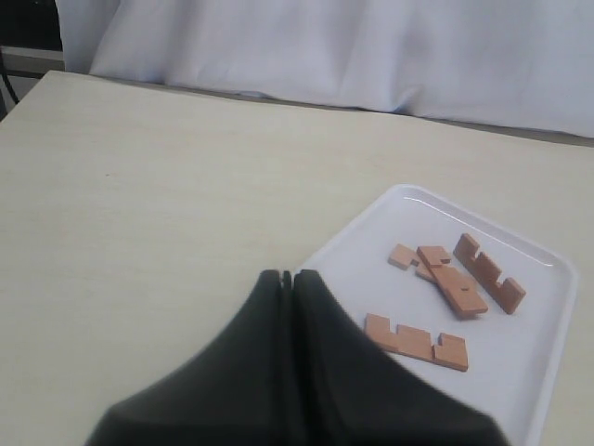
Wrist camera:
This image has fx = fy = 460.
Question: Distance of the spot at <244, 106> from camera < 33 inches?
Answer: Yep

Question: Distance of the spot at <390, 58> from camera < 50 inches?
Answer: Yep

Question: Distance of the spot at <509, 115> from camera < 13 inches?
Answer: Nope

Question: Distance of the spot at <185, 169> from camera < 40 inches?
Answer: Yep

